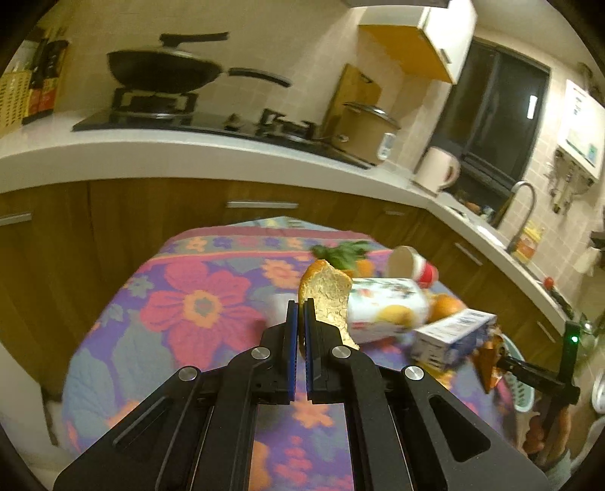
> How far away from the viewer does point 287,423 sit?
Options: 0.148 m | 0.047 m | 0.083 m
0.148 m
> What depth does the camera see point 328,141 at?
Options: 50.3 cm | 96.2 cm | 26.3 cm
96.2 cm
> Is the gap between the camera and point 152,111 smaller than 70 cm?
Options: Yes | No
Yes
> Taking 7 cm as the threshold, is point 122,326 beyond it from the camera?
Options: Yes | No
Yes
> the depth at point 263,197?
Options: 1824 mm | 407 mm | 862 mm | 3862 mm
407 mm
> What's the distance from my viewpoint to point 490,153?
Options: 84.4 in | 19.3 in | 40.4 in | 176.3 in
40.4 in
